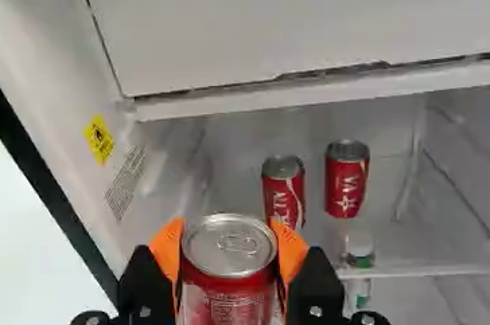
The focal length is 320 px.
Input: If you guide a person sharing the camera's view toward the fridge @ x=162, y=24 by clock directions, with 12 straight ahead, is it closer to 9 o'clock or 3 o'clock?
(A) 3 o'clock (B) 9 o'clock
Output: (B)
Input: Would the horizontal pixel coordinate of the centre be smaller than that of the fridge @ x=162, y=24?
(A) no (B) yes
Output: (A)
